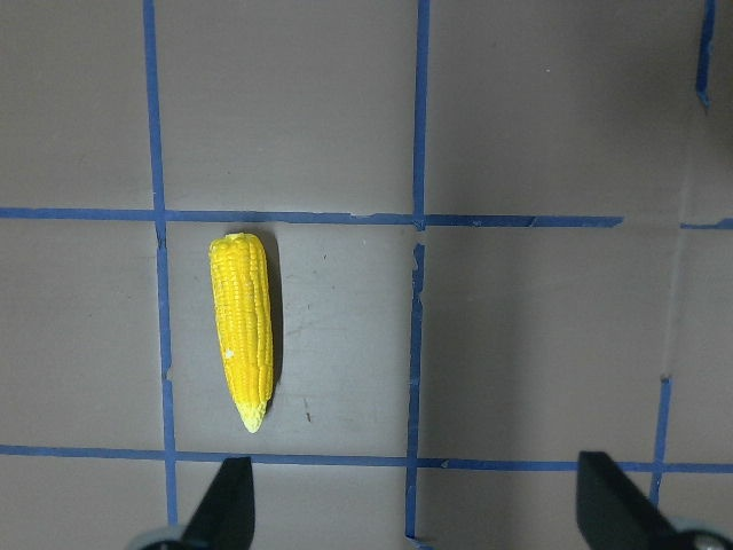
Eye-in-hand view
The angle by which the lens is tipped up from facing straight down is 9°.
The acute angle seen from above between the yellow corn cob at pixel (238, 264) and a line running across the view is 86°.
